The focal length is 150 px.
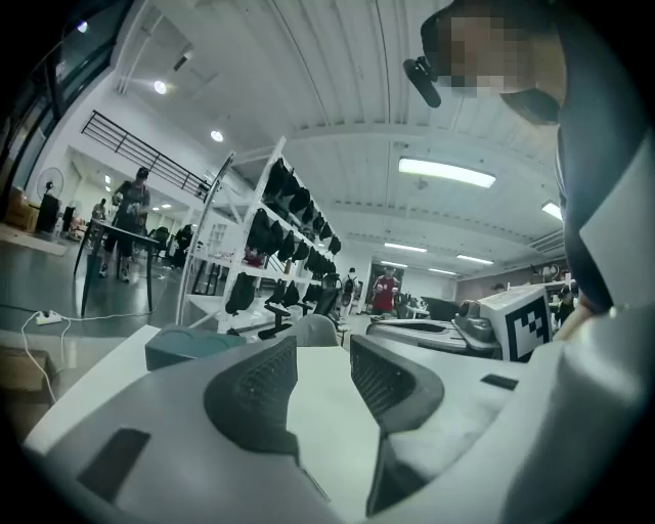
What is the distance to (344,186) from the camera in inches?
114.45

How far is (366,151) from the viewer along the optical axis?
6.206 feet

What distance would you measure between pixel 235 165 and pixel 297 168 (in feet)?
5.64

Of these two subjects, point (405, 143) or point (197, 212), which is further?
point (197, 212)

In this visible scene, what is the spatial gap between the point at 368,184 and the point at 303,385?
3007mm

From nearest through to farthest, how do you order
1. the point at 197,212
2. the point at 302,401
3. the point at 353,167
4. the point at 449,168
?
the point at 302,401 → the point at 449,168 → the point at 353,167 → the point at 197,212

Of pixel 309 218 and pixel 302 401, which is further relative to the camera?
pixel 309 218

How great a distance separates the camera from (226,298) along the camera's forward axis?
798 millimetres

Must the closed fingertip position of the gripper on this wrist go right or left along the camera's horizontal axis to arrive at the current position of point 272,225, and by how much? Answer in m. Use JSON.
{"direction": "left", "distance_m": 0.397}

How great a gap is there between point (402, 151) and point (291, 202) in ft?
5.57

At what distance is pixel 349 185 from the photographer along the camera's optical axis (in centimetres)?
283.2

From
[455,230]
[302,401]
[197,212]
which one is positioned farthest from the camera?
[197,212]

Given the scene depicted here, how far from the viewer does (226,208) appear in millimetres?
1141

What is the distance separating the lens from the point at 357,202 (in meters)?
3.35

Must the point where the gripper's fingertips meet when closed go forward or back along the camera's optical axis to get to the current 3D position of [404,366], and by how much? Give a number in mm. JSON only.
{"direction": "back", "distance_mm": 48}

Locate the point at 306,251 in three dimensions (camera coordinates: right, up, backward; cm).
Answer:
(-19.6, 9.7, -149.8)

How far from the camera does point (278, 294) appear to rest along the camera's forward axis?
122.2cm

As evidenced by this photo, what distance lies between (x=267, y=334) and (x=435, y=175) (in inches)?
99.01

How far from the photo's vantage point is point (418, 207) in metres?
2.87

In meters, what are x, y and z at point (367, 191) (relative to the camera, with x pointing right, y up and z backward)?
(0.821, 1.380, -2.865)

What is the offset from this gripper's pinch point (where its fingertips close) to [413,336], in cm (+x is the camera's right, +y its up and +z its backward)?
(7.9, -2.1, -2.3)

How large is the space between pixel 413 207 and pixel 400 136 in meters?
1.89

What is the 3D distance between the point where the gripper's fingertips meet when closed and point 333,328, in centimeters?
110.0

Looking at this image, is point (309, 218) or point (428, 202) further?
point (428, 202)

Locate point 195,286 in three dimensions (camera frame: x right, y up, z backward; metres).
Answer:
(-2.382, -0.455, -2.315)

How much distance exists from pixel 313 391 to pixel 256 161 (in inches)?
58.19

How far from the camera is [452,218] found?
273.9cm
